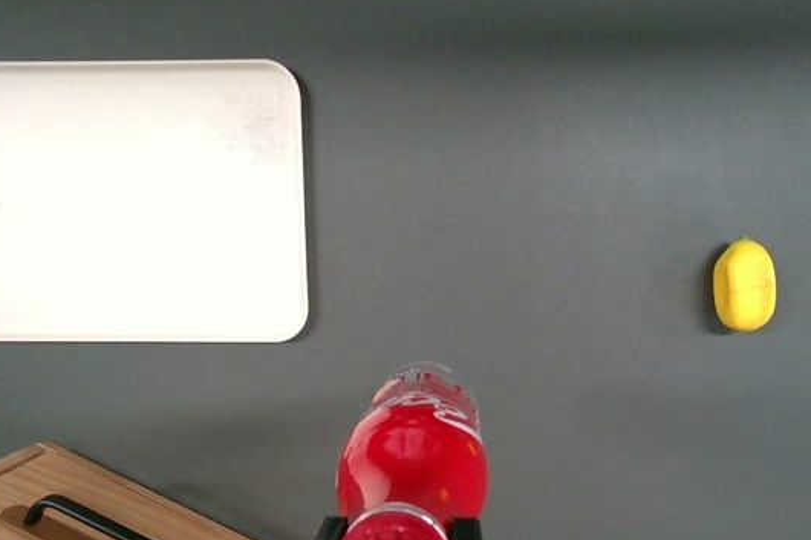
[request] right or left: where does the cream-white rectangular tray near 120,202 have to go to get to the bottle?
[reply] Right
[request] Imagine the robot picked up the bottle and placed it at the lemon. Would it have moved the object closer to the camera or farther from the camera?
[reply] Farther
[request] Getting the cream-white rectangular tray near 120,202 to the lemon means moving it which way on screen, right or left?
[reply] Right
